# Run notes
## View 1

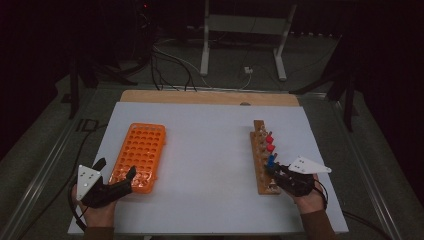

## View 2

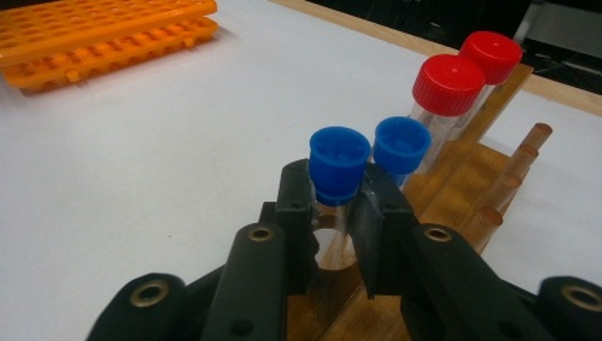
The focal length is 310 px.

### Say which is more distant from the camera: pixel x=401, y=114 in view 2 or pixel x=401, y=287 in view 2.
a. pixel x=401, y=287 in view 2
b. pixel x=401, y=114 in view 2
b

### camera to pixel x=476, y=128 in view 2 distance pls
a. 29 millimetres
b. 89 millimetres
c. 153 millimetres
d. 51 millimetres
c

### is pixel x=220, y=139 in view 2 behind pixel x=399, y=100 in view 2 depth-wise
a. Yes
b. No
b

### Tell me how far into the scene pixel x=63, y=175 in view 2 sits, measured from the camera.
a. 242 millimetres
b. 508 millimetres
a

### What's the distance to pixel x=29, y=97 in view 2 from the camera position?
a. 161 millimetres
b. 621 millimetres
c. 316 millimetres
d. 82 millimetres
c

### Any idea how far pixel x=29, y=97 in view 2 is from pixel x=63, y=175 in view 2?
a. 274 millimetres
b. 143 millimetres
b

